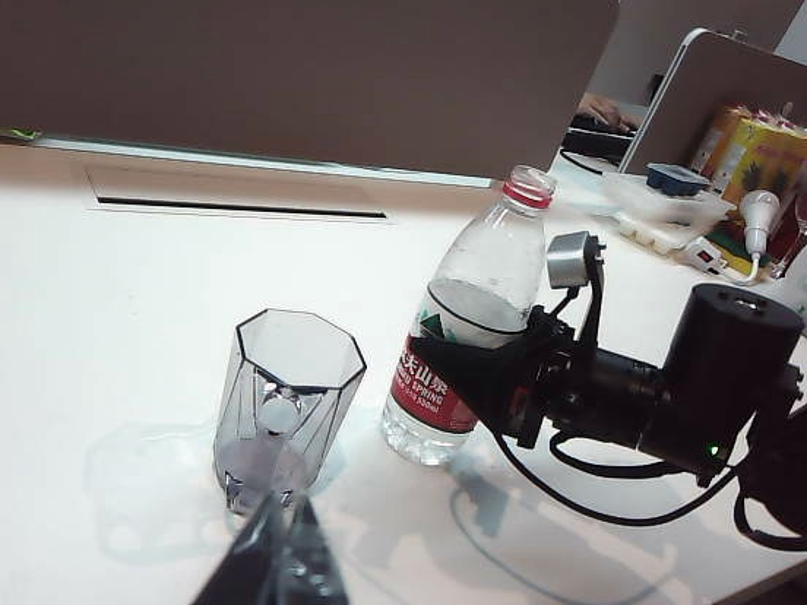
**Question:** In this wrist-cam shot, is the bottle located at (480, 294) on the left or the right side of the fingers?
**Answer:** Right, as far as I can tell.

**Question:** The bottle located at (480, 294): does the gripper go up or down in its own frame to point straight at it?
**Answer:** Shift down.

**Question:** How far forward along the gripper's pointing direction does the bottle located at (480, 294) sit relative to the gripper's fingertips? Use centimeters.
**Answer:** 29.5 cm or so.

